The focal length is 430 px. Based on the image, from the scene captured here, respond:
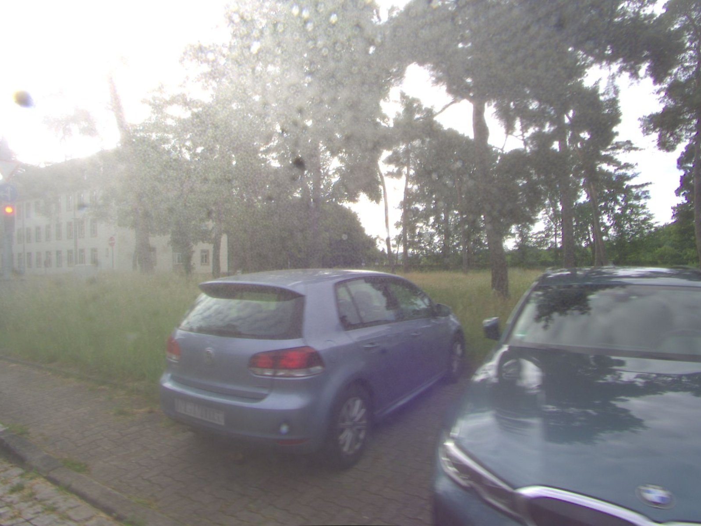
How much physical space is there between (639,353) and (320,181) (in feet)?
64.2

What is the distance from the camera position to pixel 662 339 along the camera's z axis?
347 cm

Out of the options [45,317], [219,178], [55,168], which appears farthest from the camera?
[219,178]

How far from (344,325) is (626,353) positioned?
284 cm

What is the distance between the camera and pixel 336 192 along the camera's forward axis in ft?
81.6

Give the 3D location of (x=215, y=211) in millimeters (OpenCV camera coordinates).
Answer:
(-9747, -3539, 31063)

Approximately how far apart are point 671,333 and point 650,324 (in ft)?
0.53

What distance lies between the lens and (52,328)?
7.26 meters

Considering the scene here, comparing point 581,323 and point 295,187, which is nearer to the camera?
point 581,323

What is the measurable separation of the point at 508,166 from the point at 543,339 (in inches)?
180

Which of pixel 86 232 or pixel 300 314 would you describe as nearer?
pixel 300 314

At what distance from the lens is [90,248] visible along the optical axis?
2134 inches

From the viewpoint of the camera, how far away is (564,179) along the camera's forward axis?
8409mm

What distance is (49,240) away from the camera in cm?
5991

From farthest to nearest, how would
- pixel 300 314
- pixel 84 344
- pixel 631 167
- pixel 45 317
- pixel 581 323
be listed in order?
pixel 631 167
pixel 45 317
pixel 84 344
pixel 581 323
pixel 300 314

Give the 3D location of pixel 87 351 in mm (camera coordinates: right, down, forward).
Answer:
(-3554, 1146, 5770)

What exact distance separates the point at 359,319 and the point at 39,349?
18.9 feet

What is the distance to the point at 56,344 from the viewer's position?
6167 mm

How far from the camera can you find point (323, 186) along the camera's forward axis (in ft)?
81.8

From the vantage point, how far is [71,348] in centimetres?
625

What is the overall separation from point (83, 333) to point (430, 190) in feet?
167

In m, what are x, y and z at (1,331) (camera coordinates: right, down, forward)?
(-6.27, 1.18, 7.69)

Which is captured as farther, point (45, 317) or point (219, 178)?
point (219, 178)
